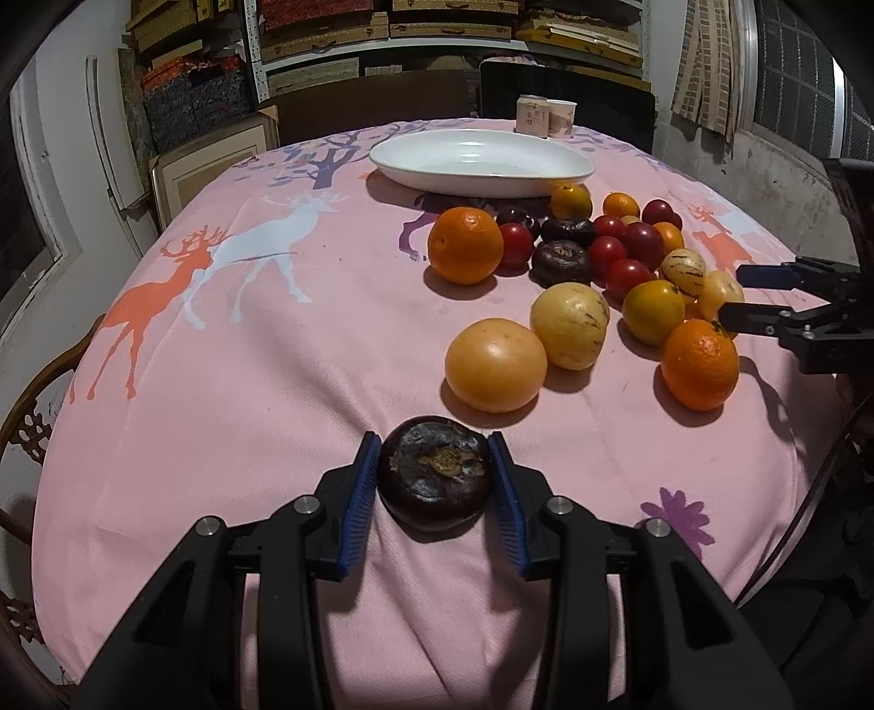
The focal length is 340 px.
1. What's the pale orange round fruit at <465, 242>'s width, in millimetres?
roughly 44 millimetres
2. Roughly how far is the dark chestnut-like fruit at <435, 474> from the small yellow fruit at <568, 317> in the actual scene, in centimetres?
roughly 8.6 centimetres
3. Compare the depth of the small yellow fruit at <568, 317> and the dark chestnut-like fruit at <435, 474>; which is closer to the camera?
the dark chestnut-like fruit
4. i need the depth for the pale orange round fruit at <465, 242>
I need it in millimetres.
roughly 178 millimetres
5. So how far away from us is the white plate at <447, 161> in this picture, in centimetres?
roughly 37.8 centimetres
